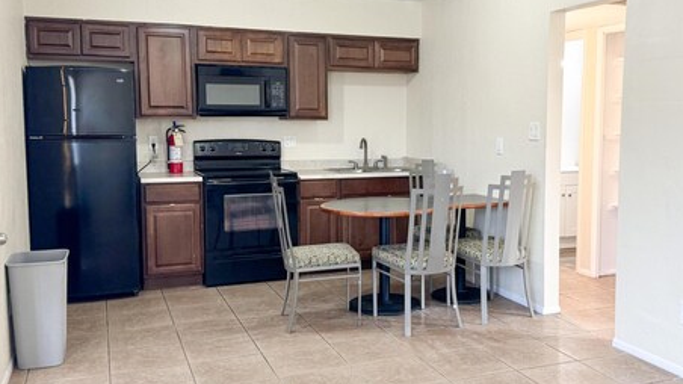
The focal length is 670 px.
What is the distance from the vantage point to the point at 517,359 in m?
3.69

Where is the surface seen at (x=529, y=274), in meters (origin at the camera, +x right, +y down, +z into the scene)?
(1.31, 0.57, 4.62)

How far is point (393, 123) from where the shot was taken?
256 inches

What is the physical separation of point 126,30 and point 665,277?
4.24m

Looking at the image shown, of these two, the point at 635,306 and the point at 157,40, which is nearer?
the point at 635,306

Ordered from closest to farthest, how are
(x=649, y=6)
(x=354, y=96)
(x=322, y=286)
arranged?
(x=649, y=6)
(x=322, y=286)
(x=354, y=96)

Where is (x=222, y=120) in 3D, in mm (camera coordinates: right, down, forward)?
(-1024, -623, 5926)

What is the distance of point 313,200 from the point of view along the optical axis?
570 centimetres

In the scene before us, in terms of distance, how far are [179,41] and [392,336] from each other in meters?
2.98

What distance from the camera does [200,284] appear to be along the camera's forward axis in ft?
18.0

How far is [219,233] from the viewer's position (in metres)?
5.39

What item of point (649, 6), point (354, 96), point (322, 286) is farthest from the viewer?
point (354, 96)

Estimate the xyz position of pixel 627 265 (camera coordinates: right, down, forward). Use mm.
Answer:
(1611, 413, 3698)

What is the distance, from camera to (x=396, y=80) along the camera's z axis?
6500mm

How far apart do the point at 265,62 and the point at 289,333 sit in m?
2.52

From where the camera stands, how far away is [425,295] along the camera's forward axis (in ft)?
16.4

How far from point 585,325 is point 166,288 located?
317cm

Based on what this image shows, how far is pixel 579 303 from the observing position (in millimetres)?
4782

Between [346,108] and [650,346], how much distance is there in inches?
143

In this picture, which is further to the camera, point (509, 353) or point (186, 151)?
point (186, 151)

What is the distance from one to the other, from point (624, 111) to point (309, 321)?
2.35 m

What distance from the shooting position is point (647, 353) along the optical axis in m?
3.59
